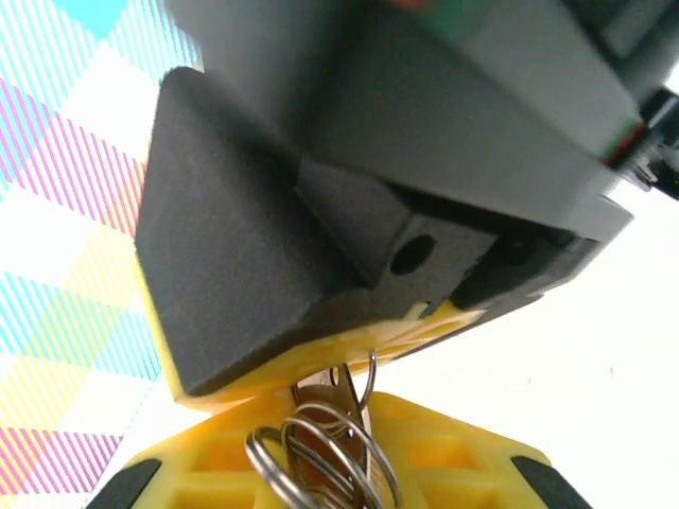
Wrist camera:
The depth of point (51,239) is 18.2 inches.
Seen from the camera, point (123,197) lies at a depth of 19.7 inches.
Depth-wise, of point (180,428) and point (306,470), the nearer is point (306,470).
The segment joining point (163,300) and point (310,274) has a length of 1.3 inches.
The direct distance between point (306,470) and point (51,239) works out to 19.9 inches.
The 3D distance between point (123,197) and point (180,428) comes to 11.5 inches.
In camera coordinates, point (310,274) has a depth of 1.7 inches.
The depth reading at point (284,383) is 2.9 inches.
